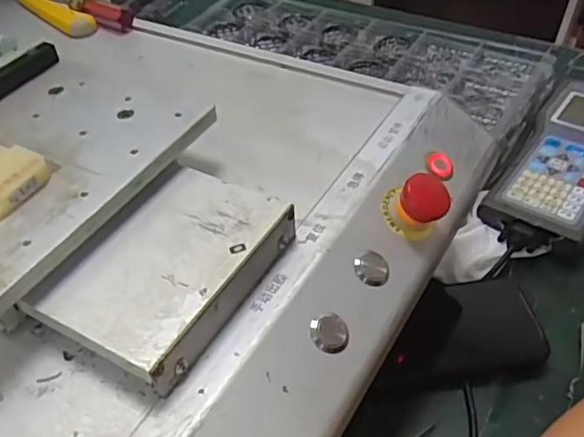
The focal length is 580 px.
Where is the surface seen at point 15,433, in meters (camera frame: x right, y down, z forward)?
(-0.122, 0.095, 0.241)

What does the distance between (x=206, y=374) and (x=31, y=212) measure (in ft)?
0.398

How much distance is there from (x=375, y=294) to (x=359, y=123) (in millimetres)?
136

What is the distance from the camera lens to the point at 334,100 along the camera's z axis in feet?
1.390

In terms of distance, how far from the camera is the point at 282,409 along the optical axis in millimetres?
260

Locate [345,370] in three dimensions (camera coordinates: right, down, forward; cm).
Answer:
(2.7, 7.6, 28.2)

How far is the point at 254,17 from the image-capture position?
0.786 m

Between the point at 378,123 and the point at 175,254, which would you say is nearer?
the point at 175,254

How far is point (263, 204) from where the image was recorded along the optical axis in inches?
12.24

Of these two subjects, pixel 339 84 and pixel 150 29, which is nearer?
pixel 339 84

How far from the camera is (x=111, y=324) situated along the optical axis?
256 mm

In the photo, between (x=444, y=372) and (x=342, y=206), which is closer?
(x=342, y=206)

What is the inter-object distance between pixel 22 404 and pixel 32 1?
42.2 cm

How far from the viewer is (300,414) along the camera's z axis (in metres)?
0.262

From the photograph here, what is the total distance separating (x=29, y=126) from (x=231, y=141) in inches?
4.88

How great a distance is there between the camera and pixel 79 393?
0.255m

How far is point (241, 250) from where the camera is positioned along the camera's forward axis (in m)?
0.284

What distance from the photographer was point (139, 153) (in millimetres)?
317

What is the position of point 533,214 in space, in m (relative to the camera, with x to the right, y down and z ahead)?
(0.202, -0.002, 0.497)

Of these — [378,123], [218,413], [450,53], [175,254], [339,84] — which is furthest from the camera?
[450,53]

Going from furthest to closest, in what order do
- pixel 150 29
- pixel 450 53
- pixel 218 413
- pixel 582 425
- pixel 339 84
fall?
1. pixel 450 53
2. pixel 150 29
3. pixel 339 84
4. pixel 582 425
5. pixel 218 413

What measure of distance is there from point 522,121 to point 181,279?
437mm

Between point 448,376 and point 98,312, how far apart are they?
26.1 centimetres
